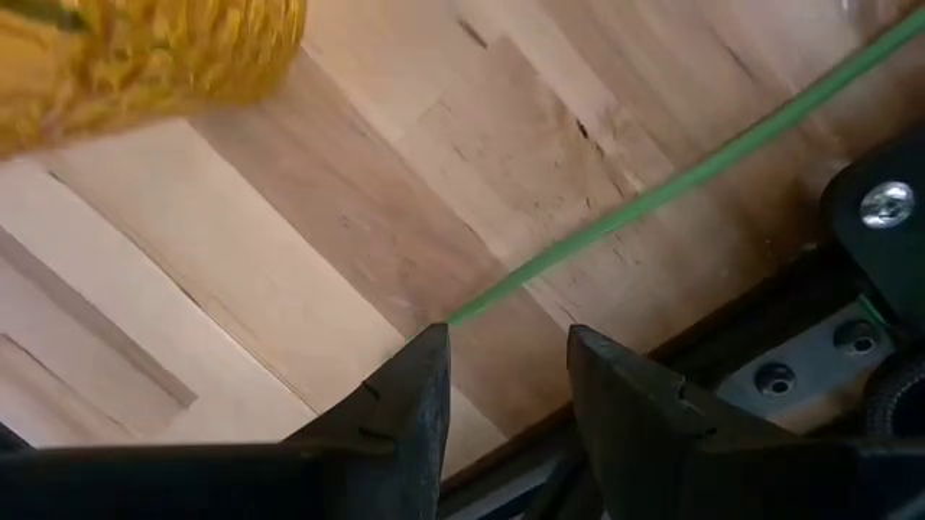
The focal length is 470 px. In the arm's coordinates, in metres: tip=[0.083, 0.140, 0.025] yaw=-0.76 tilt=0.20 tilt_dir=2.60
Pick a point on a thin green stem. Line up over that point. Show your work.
Thin green stem: pixel (680, 182)
Spot straight below the gripper: (532, 272)
Gap right in the picture ≈ 0.039 m
Gap up in the picture ≈ 0.030 m
Picture right, in the arm's axes = (cos(yaw), sin(yaw)) = (cos(-0.76), sin(-0.76)) = (0.725, -0.689)
Picture up, in the arm's axes = (-sin(yaw), cos(yaw)) = (0.689, 0.725)
Move = gap right × picture right + gap up × picture up = 0.039 × (0.725, -0.689) + 0.030 × (0.689, 0.725) = (0.049, -0.005) m
Target = tip + move = (0.083, 0.140) + (0.049, -0.005) = (0.132, 0.135) m
Length of the move = √(0.049² + (-0.005)²) = 0.049 m
Lined up before moving (within 0.02 m)? 0.049 ≥ 0.02, so no
